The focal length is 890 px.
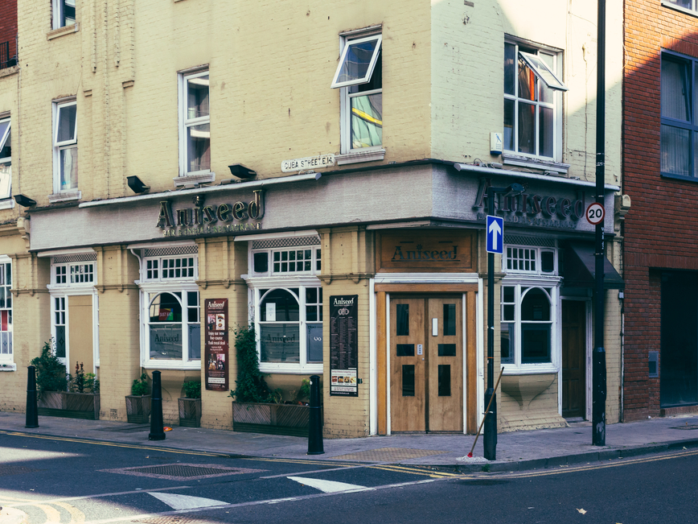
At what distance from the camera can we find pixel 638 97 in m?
17.2

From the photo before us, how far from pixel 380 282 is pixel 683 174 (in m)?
7.70

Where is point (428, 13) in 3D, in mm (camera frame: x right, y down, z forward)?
(1233, -3868, 13840)

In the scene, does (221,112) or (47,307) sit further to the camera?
(47,307)

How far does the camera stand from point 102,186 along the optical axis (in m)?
18.4

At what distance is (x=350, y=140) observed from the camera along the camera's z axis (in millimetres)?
14967

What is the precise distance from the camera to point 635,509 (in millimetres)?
8916

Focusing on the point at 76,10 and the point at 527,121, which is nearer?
the point at 527,121

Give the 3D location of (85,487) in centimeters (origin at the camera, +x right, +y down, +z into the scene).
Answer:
(-310, 265, 1047)

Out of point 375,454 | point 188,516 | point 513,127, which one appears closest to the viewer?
point 188,516

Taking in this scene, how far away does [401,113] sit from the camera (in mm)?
14240

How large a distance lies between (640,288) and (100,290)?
11.0m

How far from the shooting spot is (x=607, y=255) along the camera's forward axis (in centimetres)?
1687

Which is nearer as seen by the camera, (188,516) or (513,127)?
(188,516)

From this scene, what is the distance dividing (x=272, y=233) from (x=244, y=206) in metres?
0.71

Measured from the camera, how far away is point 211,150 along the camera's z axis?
16842mm

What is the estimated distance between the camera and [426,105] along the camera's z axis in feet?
45.5

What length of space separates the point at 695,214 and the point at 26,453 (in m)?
13.5

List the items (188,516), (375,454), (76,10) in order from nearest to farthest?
1. (188,516)
2. (375,454)
3. (76,10)

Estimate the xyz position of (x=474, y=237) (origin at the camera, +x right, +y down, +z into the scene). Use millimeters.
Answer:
(2088, -414, 14757)

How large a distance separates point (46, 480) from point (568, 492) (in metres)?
6.25

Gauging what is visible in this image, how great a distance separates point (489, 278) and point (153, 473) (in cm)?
514

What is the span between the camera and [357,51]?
14.9 metres
